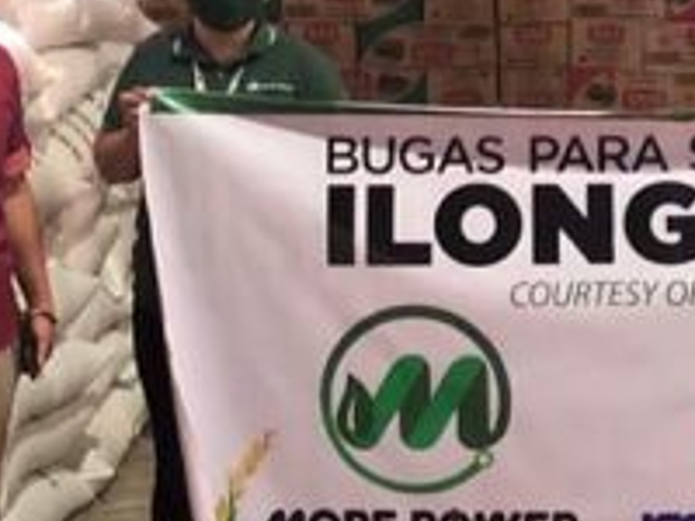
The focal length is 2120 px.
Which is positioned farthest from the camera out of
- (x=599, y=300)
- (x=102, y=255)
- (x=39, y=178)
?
(x=102, y=255)

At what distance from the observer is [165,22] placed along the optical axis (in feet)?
27.2

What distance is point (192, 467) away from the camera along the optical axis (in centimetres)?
416

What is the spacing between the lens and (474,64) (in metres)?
8.36

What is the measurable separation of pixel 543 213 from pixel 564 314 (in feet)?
0.65

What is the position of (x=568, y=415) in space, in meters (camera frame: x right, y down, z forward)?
(0.43, 0.30, 4.07)

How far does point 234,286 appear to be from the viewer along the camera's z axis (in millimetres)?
4155

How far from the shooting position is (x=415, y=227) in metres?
4.10

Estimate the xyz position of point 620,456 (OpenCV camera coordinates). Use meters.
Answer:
(0.53, 0.38, 4.06)

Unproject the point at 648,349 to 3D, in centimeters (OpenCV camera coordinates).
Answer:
(57, 17, 403)

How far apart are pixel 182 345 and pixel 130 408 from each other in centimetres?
221

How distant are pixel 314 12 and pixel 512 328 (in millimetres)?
4504

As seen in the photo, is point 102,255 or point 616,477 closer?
point 616,477

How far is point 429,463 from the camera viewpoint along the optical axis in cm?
412

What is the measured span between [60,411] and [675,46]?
11.0ft

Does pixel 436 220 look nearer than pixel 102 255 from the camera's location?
Yes

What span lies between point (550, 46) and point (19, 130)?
14.5 feet

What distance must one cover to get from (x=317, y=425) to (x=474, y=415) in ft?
1.00

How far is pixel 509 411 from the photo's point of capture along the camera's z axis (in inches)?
161

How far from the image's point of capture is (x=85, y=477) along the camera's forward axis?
5823 millimetres

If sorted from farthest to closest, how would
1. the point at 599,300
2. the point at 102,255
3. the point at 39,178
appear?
1. the point at 102,255
2. the point at 39,178
3. the point at 599,300

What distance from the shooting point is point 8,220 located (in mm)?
4083
